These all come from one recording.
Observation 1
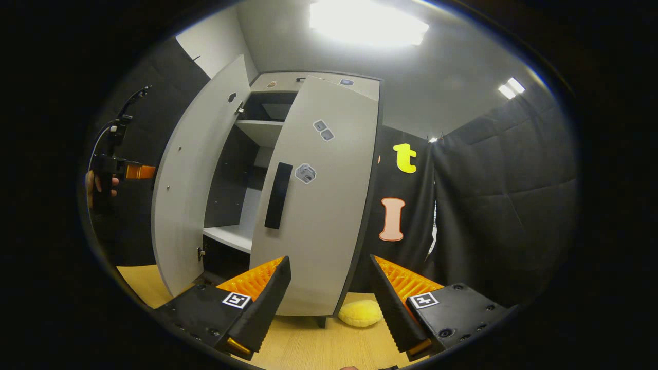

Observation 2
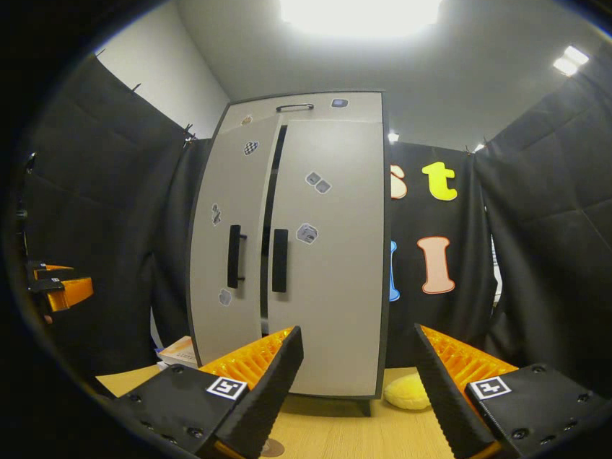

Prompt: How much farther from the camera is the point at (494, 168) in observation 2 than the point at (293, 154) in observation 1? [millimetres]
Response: 443 millimetres

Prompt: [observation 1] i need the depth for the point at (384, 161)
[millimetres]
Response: 1096 millimetres

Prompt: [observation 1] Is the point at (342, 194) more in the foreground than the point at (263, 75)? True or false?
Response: True

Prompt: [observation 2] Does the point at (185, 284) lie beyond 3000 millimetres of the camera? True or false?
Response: False

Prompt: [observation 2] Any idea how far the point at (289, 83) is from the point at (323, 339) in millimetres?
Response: 2819 millimetres

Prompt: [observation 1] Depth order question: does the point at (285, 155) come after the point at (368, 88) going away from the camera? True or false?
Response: False

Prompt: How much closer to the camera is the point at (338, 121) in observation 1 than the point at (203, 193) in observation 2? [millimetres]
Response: 185 millimetres

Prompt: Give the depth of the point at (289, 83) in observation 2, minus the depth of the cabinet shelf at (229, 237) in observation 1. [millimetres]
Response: 1721 millimetres

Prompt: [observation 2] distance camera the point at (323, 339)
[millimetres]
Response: 452 millimetres

